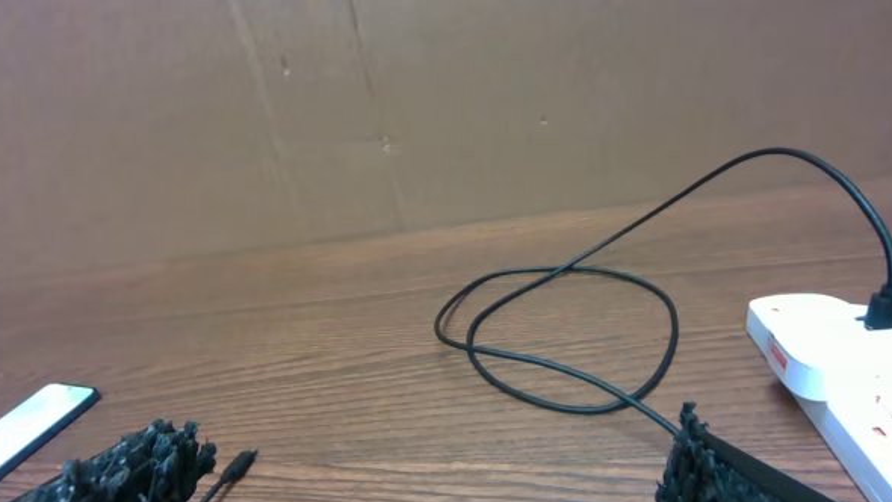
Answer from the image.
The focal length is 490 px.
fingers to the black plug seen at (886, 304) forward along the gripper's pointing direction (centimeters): 16.5
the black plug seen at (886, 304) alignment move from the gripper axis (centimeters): right: 24.8; down: 5.7
